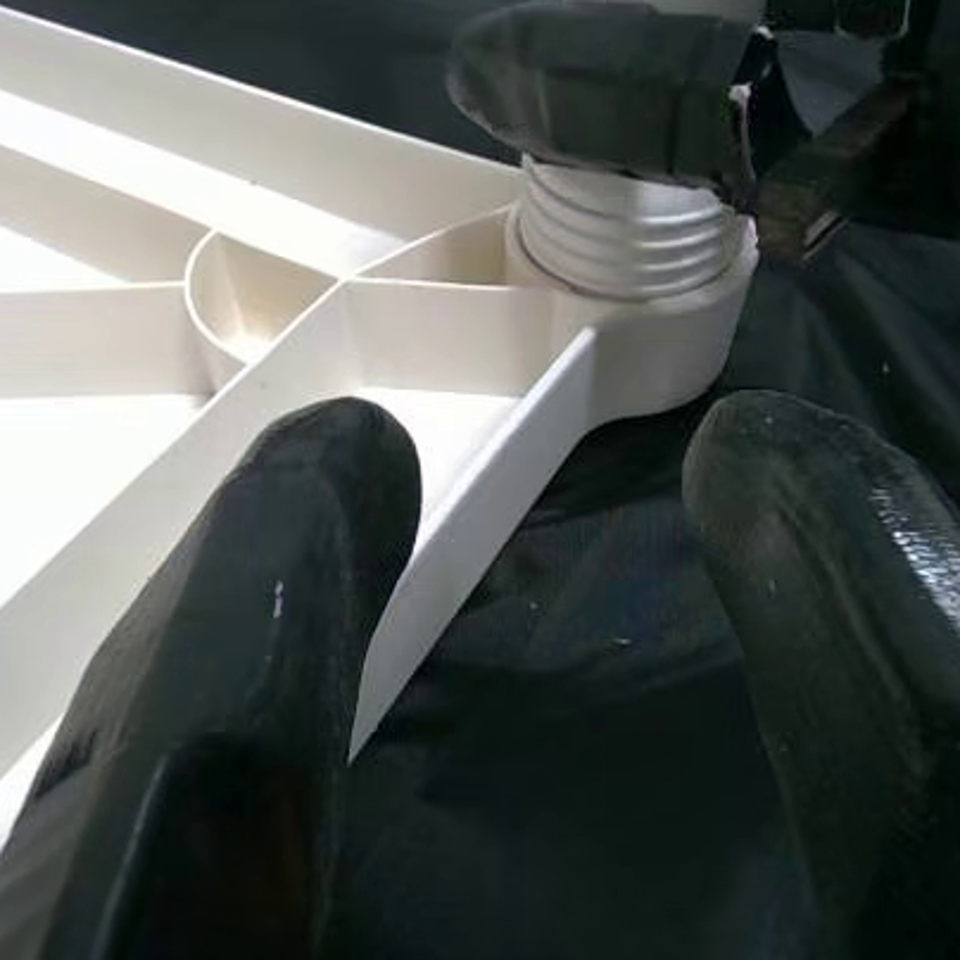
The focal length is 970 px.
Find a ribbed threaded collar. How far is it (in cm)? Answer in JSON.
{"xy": [633, 241], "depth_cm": 18.8}
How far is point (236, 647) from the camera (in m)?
0.06
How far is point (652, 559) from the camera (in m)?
0.20
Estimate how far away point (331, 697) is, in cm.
6.9
